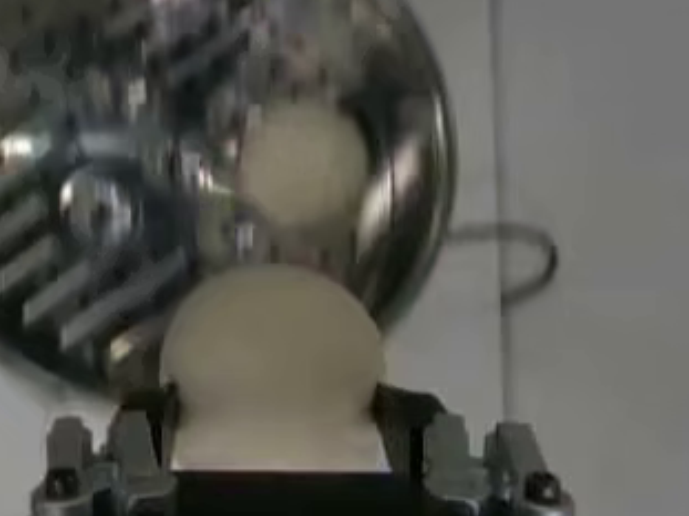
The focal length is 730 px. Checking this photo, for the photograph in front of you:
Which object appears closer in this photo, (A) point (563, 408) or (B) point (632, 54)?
(A) point (563, 408)

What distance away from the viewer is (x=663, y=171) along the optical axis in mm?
745

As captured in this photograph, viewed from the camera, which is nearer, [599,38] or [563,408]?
[563,408]

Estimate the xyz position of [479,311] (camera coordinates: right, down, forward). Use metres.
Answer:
(0.112, 0.045, 0.644)

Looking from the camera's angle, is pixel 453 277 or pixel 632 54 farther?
pixel 632 54

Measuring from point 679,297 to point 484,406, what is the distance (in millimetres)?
226

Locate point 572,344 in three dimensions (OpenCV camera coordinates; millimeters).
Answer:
(193, 73, 659)

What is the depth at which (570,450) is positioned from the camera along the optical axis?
0.631 m

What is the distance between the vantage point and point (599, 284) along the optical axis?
0.684 metres

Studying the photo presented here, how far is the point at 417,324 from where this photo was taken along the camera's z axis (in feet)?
2.038

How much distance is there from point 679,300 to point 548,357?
0.501 ft

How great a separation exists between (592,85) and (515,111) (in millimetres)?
96

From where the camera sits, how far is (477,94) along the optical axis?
70.8cm

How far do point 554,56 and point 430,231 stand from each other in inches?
16.01

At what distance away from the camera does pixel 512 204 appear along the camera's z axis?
26.66 inches

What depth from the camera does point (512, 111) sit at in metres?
0.703

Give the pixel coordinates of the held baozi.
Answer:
(273, 364)

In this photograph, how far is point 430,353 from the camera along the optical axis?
2.031 feet

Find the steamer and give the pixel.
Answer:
(80, 198)
